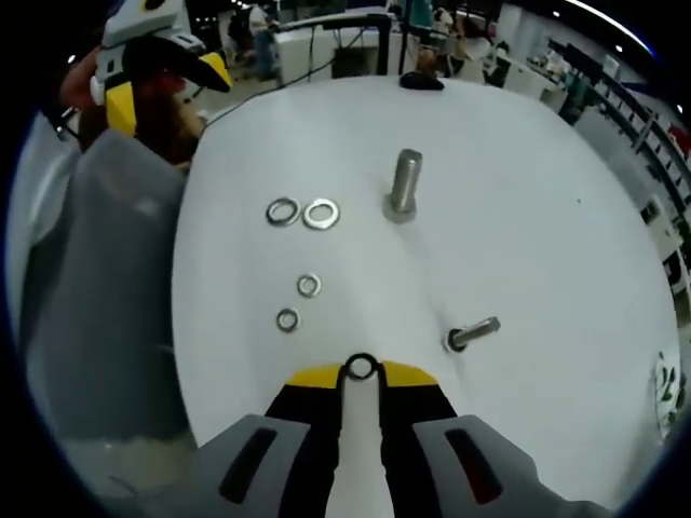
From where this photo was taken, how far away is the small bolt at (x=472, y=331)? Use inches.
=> The depth of the small bolt at (x=472, y=331) is 4.8 inches.
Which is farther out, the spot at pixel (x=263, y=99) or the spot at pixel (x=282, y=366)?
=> Between the spot at pixel (x=282, y=366) and the spot at pixel (x=263, y=99), the one that lies farther from the camera is the spot at pixel (x=263, y=99).
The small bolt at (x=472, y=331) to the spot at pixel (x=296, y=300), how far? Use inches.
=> The small bolt at (x=472, y=331) and the spot at pixel (x=296, y=300) sit about 5.1 inches from each other.
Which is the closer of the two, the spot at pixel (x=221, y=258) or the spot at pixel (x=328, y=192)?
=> Of the spot at pixel (x=221, y=258) and the spot at pixel (x=328, y=192), the camera is closer to the spot at pixel (x=221, y=258).
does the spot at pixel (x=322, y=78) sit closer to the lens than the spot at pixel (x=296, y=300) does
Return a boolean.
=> false
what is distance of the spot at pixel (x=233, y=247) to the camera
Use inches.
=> From the lens, the spot at pixel (x=233, y=247) is about 7.8 inches away.
